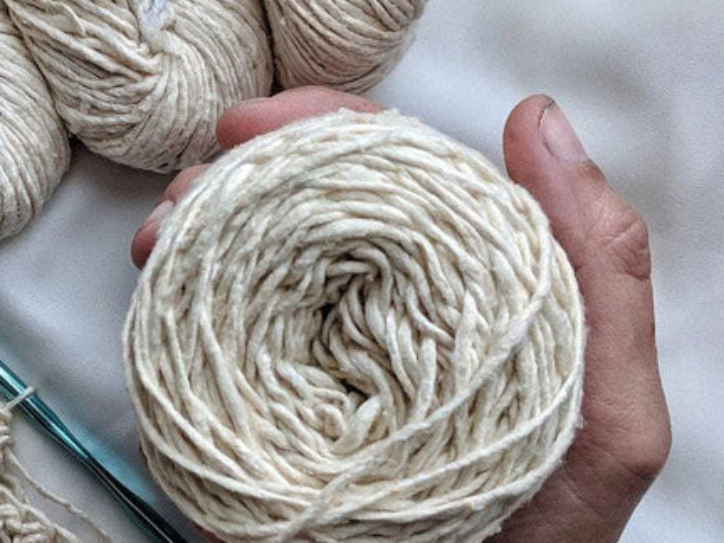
Which object lies further away from the lens, the crochet hook at [138, 506] or the ball of yarn at [353, 347]?
the crochet hook

How wide is the ball of yarn at [353, 347], so I know how far to open the claw?
approx. 0.100 m

Give an estimate of the distance between the crochet hook at [138, 506] and the ball of yarn at [353, 347].
approx. 0.099 m

